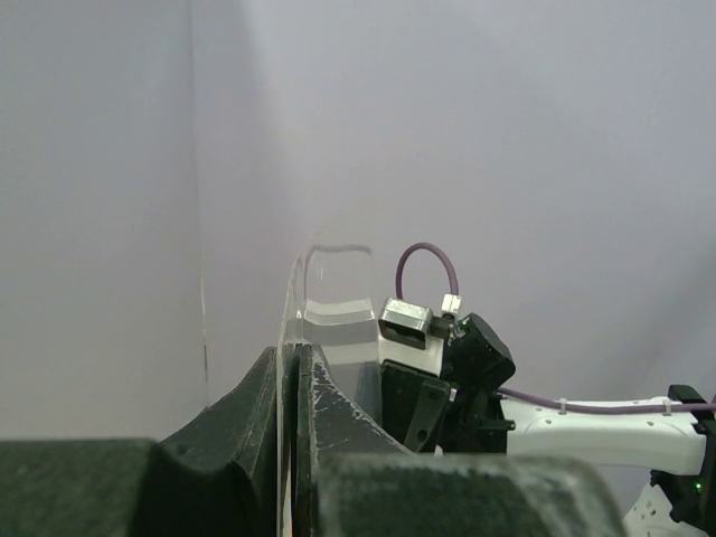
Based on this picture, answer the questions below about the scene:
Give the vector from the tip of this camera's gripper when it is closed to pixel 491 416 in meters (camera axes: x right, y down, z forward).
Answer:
(0.158, 0.128, 0.363)

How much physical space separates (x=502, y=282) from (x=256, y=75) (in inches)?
22.64

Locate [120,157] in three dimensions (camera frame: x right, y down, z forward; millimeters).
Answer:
(-400, -187, 778)

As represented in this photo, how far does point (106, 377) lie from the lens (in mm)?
833

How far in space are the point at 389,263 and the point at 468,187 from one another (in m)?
0.19

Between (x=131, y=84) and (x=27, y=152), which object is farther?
(x=131, y=84)

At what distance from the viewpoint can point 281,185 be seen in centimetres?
91.9

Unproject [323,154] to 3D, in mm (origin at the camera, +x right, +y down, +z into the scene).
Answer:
(-63, -206, 874)

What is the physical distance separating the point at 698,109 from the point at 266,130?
0.67 meters

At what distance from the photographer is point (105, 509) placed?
29 millimetres

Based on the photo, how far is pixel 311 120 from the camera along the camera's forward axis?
86.5cm

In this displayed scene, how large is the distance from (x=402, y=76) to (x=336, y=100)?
121 mm

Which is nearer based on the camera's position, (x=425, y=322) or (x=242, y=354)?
(x=425, y=322)

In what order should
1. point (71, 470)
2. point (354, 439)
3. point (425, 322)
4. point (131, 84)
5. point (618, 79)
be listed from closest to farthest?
point (71, 470) → point (354, 439) → point (425, 322) → point (618, 79) → point (131, 84)

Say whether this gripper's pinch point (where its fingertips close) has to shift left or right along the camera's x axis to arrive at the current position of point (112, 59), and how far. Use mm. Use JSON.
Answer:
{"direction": "left", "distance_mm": 370}

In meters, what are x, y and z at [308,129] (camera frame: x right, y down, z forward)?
(-0.092, -0.253, 0.872)

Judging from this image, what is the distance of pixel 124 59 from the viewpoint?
29.79 inches

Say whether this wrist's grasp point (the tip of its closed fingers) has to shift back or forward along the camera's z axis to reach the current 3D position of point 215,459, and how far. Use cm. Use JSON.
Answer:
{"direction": "back", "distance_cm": 8.1}

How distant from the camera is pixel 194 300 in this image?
1.04m

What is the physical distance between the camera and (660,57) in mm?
695

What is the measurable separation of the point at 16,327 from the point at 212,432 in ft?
2.43

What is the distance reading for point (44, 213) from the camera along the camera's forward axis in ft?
2.19

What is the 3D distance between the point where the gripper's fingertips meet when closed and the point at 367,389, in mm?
284

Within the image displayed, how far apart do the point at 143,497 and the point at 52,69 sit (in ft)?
2.62

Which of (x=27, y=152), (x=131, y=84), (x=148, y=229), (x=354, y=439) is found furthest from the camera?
(x=148, y=229)

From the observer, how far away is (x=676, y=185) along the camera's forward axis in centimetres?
72.3

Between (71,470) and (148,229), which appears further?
(148,229)
